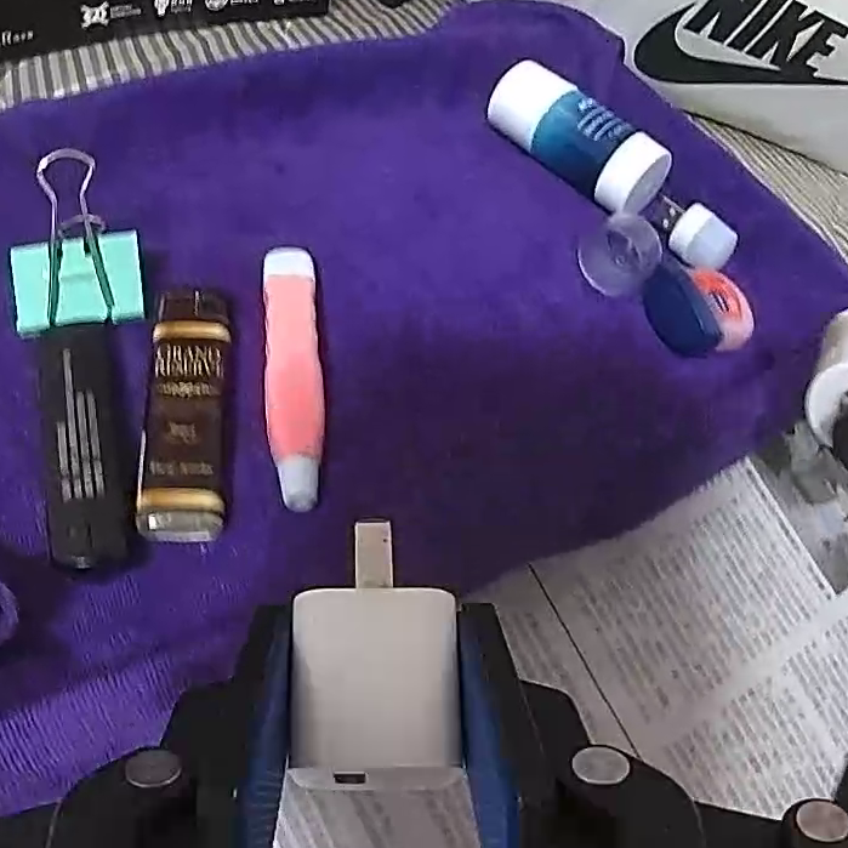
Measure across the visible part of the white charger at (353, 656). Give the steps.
True span ≈ 2.4 cm
Edges: (292, 656), (457, 656)
Span in the image = 457 - 292 = 165 px
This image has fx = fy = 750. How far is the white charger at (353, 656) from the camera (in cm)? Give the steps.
Distance = focal length × true span / span in the image = 750 × 2.4 / 165 = 10.9 cm
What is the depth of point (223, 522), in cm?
18.9
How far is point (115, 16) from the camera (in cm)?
31.4
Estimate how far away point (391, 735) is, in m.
0.10
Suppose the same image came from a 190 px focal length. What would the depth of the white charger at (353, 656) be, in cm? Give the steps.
Distance = focal length × true span / span in the image = 190 × 2.4 / 165 = 2.8 cm
